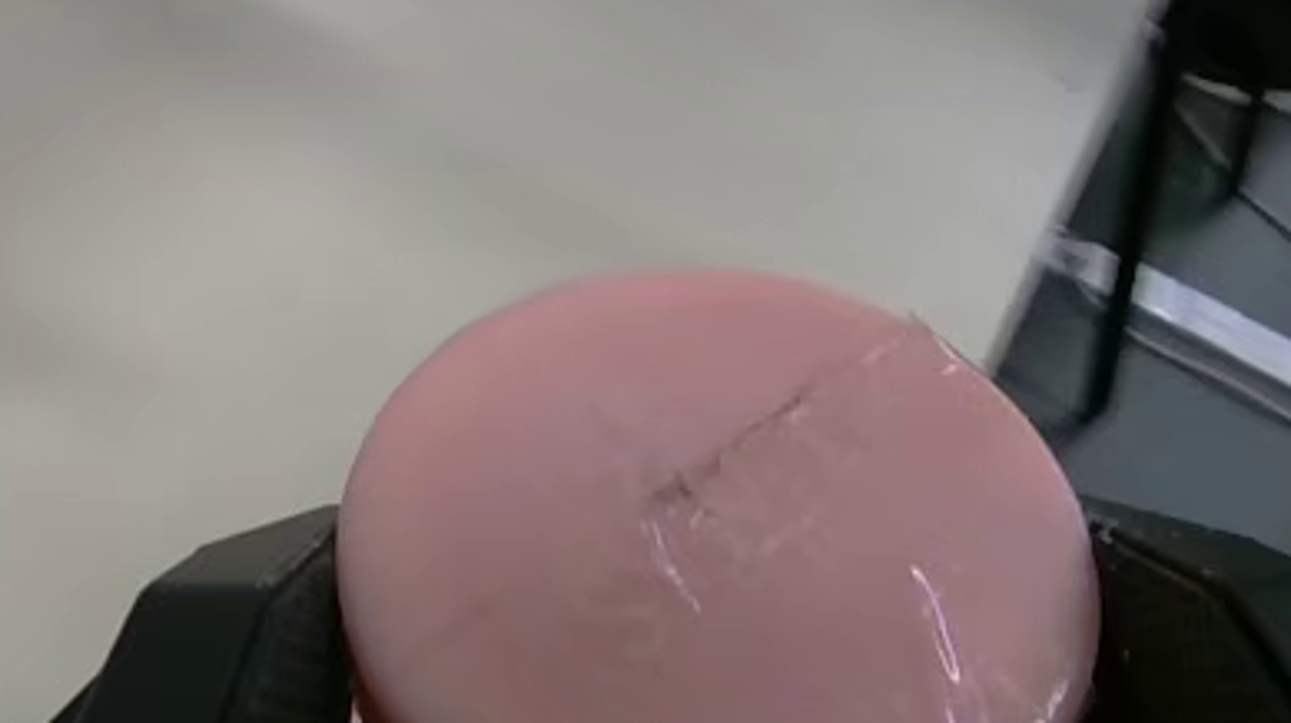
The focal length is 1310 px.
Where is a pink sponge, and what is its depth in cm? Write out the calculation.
Location: (715, 575)
Endpoints: (346, 620), (1093, 620)
Size in pixels = 1093 − 346 = 747 px
Actual size ≈ 5.0 cm
Depth = focal length × actual size / size in pixels = 1310 × 5.0 / 747 = 8.8 cm
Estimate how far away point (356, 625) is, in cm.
8.7
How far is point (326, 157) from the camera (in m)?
0.21
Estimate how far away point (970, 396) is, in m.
0.10
